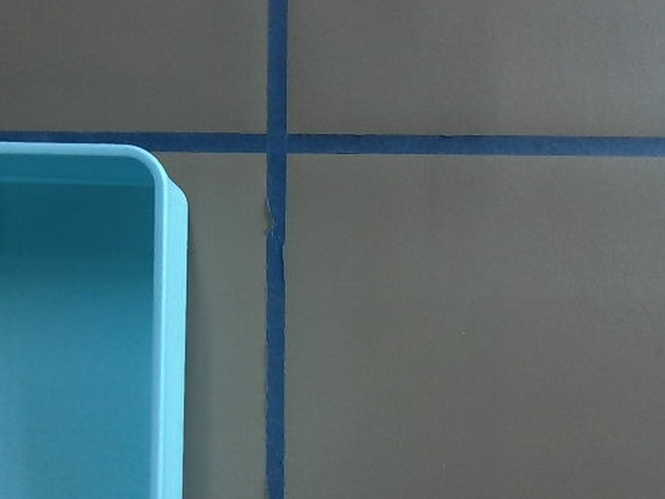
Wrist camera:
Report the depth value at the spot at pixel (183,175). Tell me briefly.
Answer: Looks like 326 millimeters.
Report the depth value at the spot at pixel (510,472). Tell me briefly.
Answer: Looks like 343 millimeters.
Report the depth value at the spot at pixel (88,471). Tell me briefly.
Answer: Looks like 324 millimeters.
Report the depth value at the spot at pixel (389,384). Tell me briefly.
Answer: Looks like 337 millimeters.
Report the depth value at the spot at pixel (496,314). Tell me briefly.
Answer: Looks like 339 millimeters.
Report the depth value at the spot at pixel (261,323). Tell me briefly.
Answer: Looks like 332 millimeters.
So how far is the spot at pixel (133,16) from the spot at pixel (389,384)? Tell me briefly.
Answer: Roughly 235 millimeters in a straight line.
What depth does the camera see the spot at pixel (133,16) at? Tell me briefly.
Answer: I'd estimate 321 millimeters.
